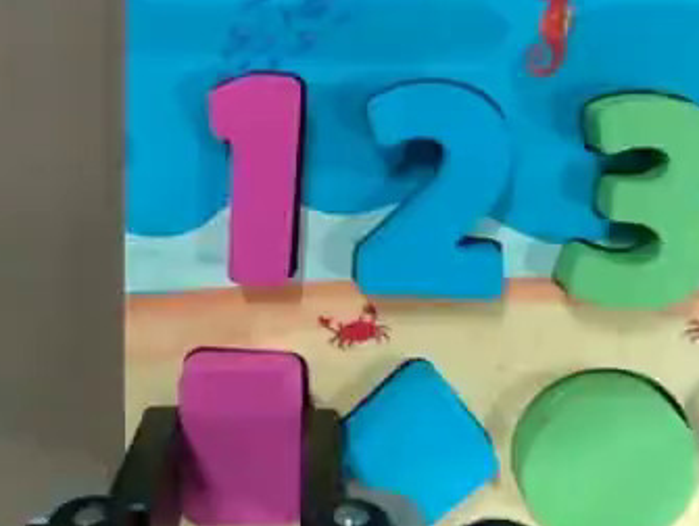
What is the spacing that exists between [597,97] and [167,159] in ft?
0.251

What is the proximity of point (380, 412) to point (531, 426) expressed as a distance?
0.028 metres

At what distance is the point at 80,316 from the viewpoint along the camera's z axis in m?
0.158

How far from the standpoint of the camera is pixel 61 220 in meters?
0.152

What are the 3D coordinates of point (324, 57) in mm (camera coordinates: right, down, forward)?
(-4, -36, 139)

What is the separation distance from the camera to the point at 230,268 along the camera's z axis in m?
0.144

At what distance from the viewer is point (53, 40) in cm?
14.2

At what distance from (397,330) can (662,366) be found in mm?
50

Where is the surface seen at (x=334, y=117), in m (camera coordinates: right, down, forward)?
(-0.003, -0.026, 0.142)

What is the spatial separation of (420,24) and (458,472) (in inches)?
3.27

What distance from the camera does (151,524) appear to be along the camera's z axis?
12.0 cm

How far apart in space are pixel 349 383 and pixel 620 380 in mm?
50

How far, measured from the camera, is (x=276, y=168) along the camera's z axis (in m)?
0.139

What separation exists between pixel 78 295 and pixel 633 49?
11.2cm

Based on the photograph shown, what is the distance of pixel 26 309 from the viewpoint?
0.516 feet

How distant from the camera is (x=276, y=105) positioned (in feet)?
0.445

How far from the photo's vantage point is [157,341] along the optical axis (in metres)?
0.152

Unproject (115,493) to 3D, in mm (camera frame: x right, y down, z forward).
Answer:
(-34, 34, 119)
